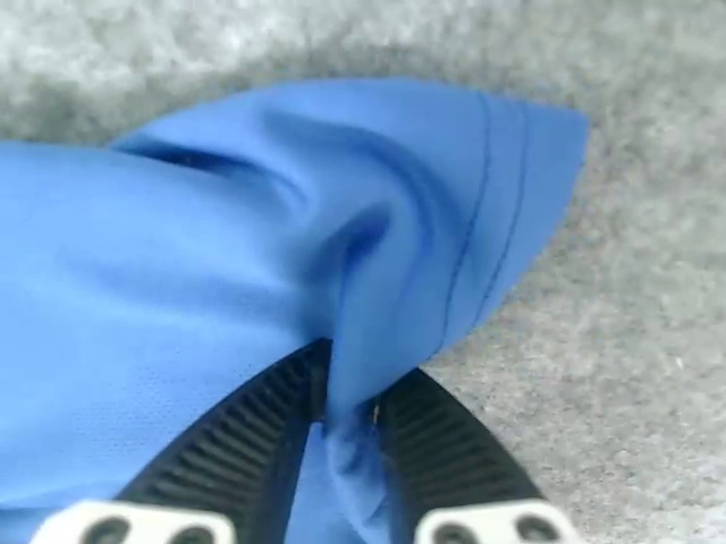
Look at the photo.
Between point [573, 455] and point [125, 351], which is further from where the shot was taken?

point [573, 455]

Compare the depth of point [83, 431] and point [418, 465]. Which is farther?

point [83, 431]

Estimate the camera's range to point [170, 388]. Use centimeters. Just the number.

13.9

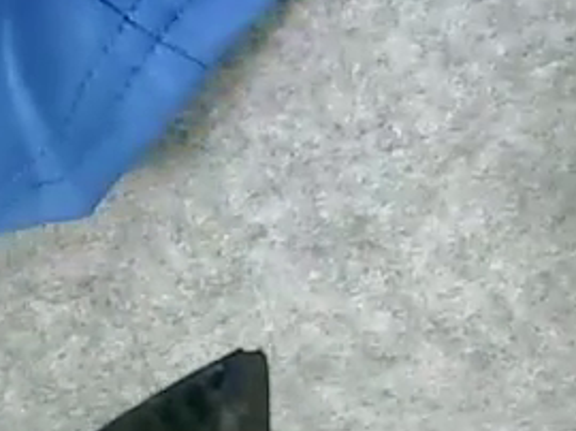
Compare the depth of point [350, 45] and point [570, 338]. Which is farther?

point [570, 338]

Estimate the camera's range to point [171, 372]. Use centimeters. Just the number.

21.8

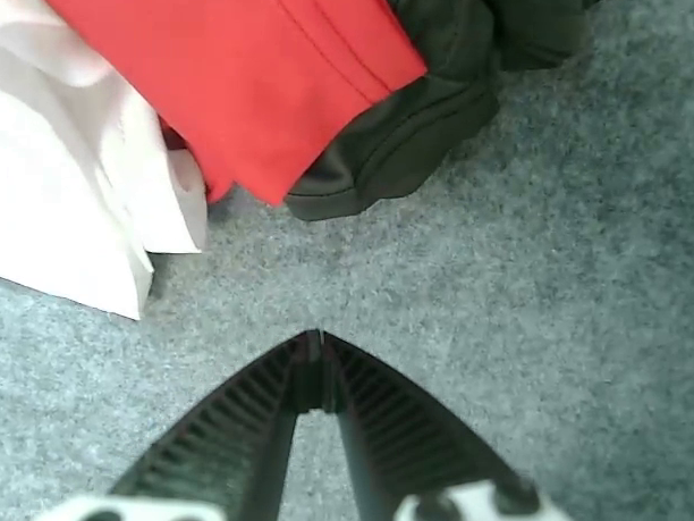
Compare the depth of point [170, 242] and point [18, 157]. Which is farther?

point [170, 242]

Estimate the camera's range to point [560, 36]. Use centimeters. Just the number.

14.6

